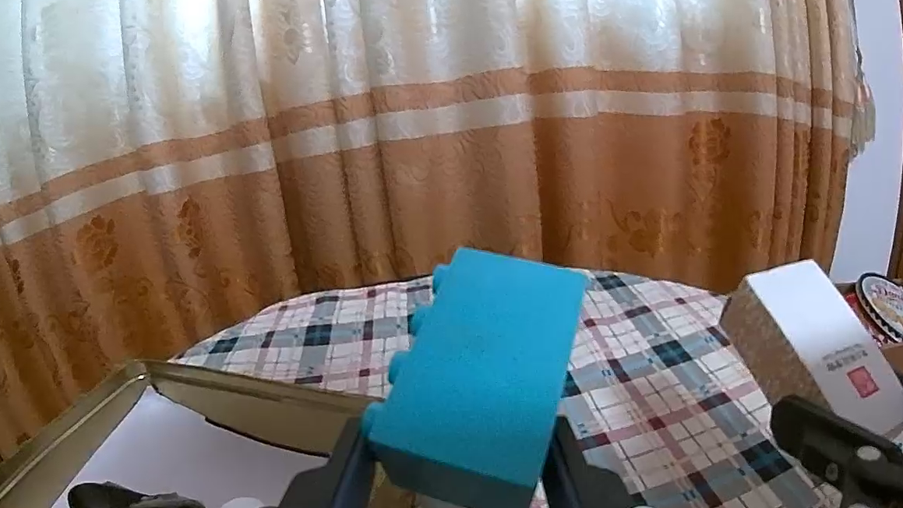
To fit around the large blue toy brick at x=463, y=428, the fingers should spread 4 cm.
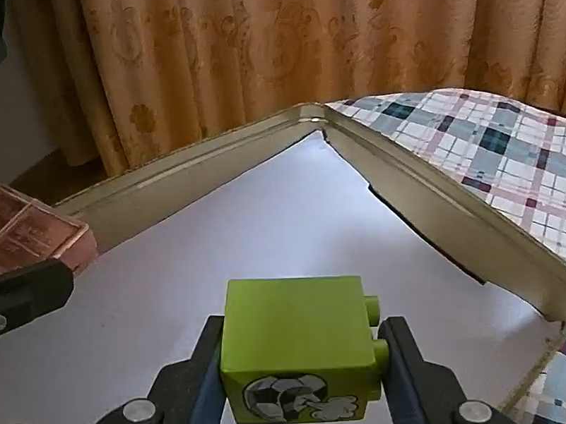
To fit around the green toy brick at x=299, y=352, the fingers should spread 4 cm.
